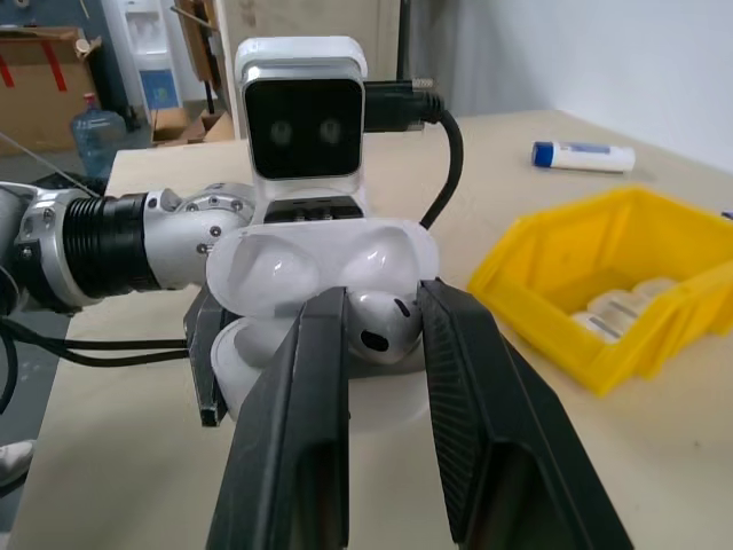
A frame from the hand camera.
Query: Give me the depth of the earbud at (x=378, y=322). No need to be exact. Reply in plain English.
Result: I'd say 0.10 m.
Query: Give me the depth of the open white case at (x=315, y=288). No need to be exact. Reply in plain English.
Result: I'd say 0.11 m.
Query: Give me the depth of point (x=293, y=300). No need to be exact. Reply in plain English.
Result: I'd say 0.10 m.
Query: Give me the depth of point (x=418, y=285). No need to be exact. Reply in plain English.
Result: I'd say 0.10 m.
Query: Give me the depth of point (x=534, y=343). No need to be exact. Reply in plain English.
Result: I'd say 0.30 m.
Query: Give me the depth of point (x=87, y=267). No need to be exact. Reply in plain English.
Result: I'd say 0.23 m.
